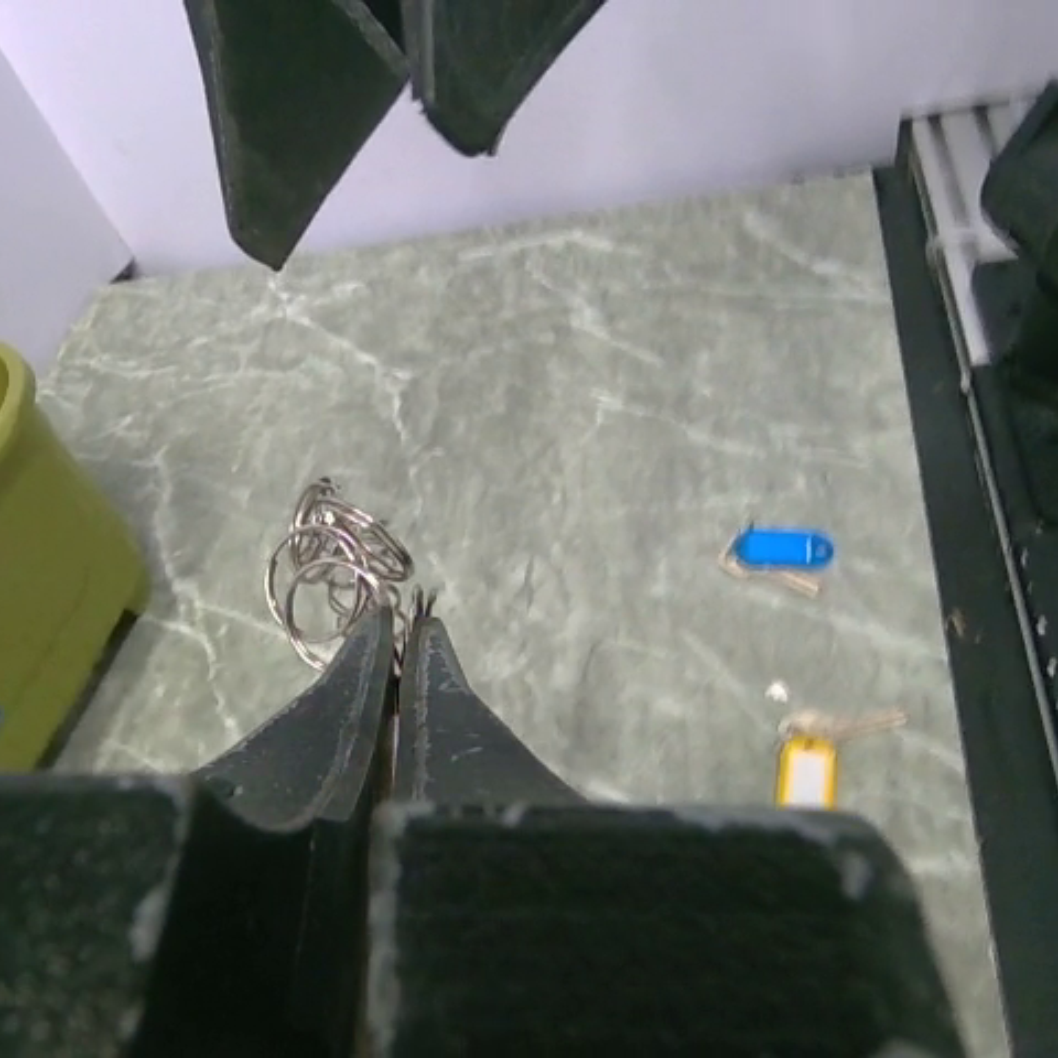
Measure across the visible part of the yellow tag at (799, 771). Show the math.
Actual size ≈ 2.4 cm
Edge pixels: (778, 770), (837, 774)
Size in the image = √((837 - 778)² + (774 - 770)²) = 59 px
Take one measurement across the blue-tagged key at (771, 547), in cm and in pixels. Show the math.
Actual size ≈ 4.9 cm
Edge pixels: (732, 546), (834, 550)
Size in the image = √((834 - 732)² + (550 - 546)²) = 102 px
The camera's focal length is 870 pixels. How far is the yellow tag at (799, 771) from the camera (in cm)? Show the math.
Depth = focal length · actual size / size in the image = 870 · 2.4 / 59 = 35.4 cm
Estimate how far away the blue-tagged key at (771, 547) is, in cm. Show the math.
Depth = focal length · actual size / size in the image = 870 · 4.9 / 102 = 41.8 cm
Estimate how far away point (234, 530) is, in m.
0.576
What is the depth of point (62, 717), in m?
0.487
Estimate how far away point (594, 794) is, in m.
0.393
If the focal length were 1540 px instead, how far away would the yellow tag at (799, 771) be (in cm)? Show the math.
Depth = focal length · actual size / size in the image = 1540 · 2.4 / 59 = 62.6 cm
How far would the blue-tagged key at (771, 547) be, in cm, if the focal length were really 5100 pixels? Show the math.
Depth = focal length · actual size / size in the image = 5100 · 4.9 / 102 = 245.0 cm
